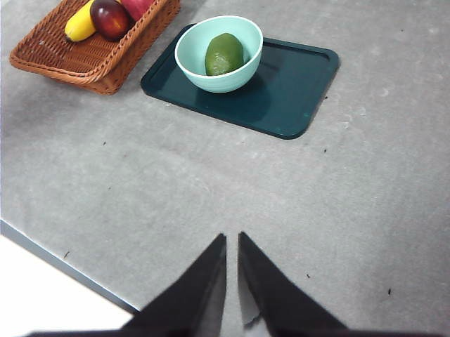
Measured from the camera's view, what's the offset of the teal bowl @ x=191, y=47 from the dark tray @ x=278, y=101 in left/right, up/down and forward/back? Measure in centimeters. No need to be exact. 12 cm left, 8 cm up, 2 cm forward.
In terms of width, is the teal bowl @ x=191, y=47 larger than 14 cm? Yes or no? No.
